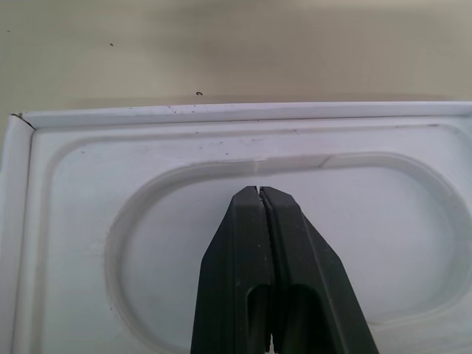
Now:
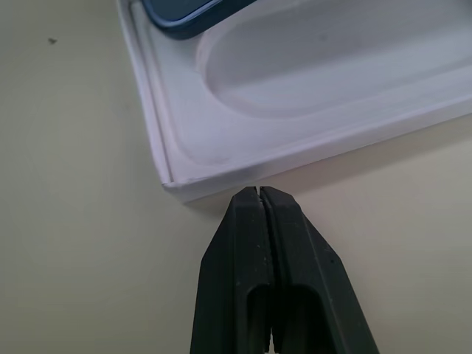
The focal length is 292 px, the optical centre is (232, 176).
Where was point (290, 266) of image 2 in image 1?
on the gripper
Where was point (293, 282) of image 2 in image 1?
on the gripper
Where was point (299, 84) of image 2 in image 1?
hidden
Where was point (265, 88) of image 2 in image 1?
hidden
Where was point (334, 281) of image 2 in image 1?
on the gripper
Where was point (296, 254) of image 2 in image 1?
on the gripper
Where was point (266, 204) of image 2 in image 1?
on the gripper
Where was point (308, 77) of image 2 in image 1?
hidden
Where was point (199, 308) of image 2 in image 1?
on the gripper
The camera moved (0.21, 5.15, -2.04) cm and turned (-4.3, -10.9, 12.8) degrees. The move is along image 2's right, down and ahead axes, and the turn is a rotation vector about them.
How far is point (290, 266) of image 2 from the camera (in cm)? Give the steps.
Match in image 1: it moves with the camera, so can't triangulate
Depth by eye ≈ 6.0 cm
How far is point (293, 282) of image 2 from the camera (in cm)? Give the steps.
Match in image 1: it moves with the camera, so can't triangulate
Depth by eye ≈ 5.7 cm
